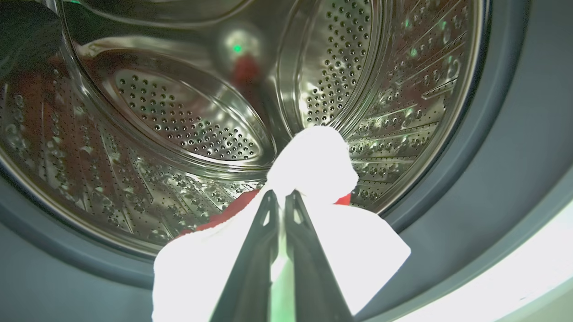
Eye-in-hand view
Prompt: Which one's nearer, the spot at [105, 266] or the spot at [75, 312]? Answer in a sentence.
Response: Out of the spot at [105, 266] and the spot at [75, 312], closest to the camera is the spot at [75, 312].

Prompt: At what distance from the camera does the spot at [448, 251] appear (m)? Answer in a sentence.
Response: The spot at [448, 251] is at a depth of 0.148 metres.

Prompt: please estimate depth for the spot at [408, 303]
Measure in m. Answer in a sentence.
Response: Relative to the camera, the spot at [408, 303] sits at a depth of 0.157 metres.

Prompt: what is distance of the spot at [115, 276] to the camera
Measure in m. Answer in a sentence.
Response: From where the picture was taken, the spot at [115, 276] is about 0.164 metres away.

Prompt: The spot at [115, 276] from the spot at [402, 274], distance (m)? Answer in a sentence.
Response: Measured point to point, the spot at [115, 276] and the spot at [402, 274] are 0.214 metres apart.

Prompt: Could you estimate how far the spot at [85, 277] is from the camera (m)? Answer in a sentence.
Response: The spot at [85, 277] sits 0.146 metres from the camera.

